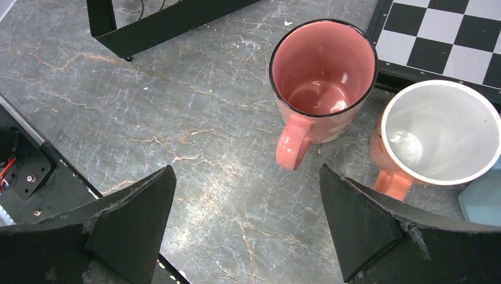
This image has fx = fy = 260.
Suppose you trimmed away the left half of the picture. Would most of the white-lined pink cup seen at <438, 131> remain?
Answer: Yes
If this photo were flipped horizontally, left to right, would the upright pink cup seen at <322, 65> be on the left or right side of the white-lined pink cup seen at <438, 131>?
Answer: Right
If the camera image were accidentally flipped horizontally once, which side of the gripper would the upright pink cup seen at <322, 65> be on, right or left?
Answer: Left
